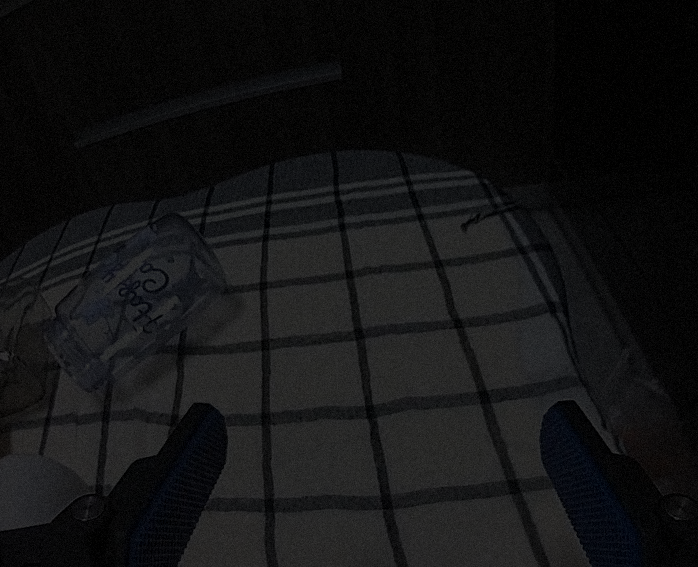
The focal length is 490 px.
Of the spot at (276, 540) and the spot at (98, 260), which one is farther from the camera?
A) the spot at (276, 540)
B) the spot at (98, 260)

B) the spot at (98, 260)

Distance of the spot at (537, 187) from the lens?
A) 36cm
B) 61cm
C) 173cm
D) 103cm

D) 103cm

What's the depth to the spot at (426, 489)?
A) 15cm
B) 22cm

B) 22cm

